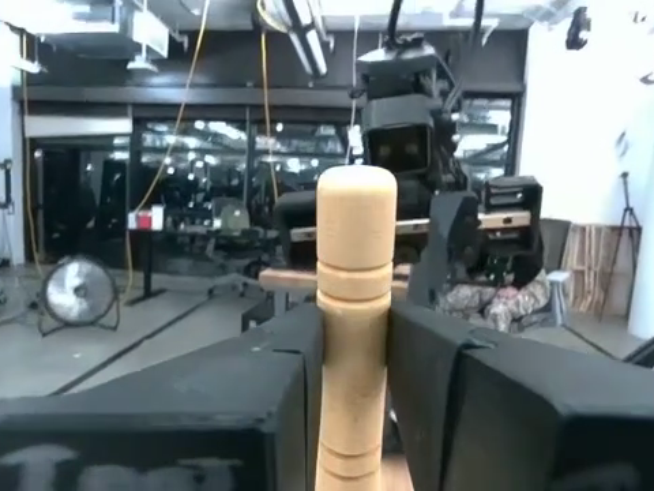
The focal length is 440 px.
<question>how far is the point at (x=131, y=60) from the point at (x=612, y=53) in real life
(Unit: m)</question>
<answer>roughly 5.00 m</answer>
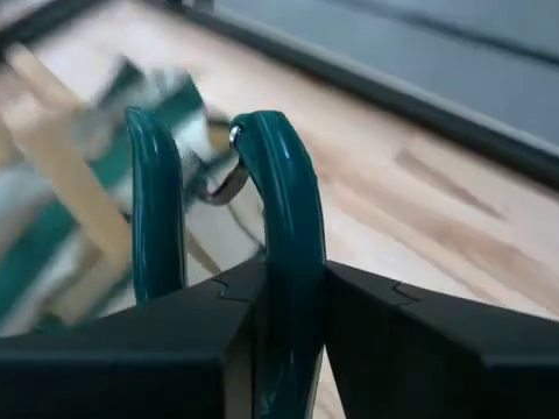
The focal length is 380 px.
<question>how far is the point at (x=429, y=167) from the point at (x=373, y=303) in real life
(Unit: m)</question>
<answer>roughly 0.30 m</answer>
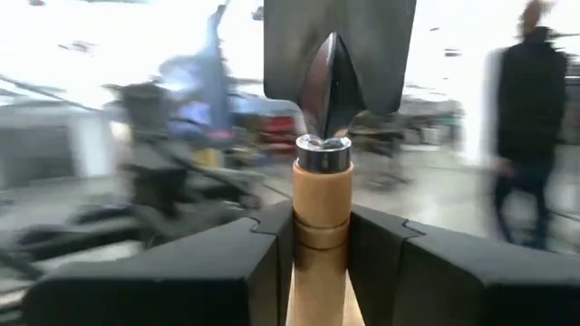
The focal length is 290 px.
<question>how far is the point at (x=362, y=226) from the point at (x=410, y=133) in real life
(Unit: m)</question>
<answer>roughly 5.02 m</answer>
